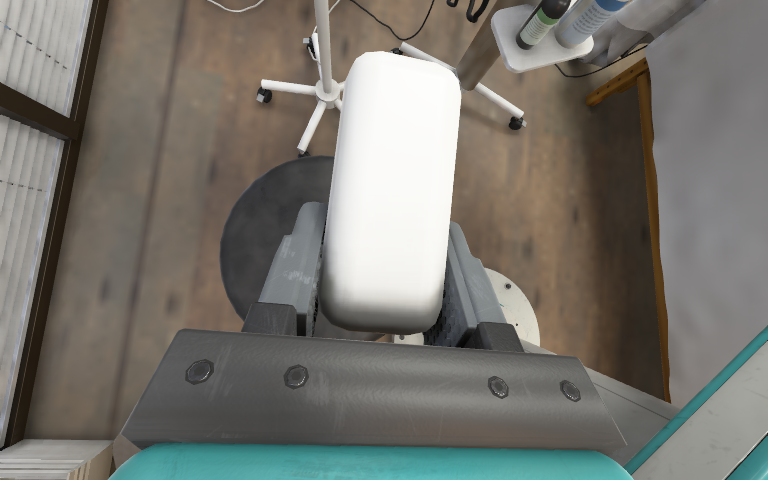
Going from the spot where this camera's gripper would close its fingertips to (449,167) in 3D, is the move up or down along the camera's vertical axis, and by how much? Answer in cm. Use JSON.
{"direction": "up", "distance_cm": 2.7}

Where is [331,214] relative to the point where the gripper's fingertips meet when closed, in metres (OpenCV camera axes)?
(-0.014, -0.011, -0.036)

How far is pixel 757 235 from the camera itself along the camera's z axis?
679mm

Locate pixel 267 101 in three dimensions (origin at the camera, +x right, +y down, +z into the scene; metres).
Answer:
(-0.398, -0.473, 0.993)

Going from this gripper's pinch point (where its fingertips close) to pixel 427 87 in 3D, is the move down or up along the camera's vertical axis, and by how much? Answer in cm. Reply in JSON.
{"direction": "up", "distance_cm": 5.3}

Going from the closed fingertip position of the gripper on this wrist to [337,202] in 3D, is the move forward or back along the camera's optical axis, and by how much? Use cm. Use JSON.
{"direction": "back", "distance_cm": 3.7}

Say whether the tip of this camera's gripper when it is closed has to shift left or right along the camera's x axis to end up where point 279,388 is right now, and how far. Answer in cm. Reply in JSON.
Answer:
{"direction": "left", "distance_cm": 1.7}

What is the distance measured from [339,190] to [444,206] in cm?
3.5

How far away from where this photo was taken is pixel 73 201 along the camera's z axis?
2.960 ft

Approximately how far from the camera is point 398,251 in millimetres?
92

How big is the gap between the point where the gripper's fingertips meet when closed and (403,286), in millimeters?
43

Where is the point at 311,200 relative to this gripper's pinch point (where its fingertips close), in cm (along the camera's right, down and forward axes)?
(-11.1, -6.5, 32.8)

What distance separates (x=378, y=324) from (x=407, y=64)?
0.087 meters

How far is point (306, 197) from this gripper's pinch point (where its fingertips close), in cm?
35.5

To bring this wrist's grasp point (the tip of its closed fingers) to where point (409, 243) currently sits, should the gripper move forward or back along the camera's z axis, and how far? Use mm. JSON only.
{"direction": "back", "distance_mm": 39}

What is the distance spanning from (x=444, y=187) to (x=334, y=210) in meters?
0.037

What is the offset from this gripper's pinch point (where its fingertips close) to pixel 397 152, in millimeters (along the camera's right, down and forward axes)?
(8, -31, -37)

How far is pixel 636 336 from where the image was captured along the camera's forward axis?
1.166 metres

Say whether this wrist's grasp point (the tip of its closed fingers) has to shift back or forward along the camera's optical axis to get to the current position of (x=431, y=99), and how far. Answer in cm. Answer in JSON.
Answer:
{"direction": "back", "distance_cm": 3.4}

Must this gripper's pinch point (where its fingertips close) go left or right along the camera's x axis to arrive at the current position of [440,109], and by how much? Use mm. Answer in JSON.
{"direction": "right", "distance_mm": 22}
